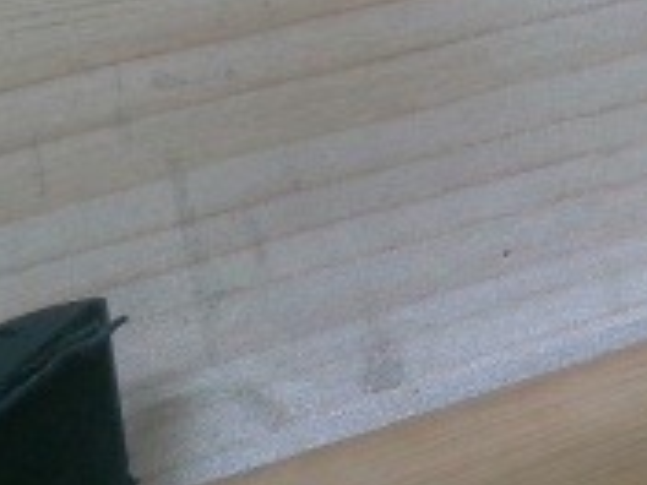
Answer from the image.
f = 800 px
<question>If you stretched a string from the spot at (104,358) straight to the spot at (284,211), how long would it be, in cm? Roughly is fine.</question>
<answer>Roughly 4cm.</answer>
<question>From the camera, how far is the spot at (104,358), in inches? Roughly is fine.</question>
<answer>About 3in from the camera.</answer>
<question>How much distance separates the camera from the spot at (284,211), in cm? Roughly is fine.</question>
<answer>Maybe 12cm.</answer>
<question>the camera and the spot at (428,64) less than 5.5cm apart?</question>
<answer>No</answer>
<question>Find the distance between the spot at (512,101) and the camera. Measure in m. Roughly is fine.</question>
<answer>That's 0.12m.</answer>
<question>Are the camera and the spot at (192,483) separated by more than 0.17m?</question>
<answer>No</answer>
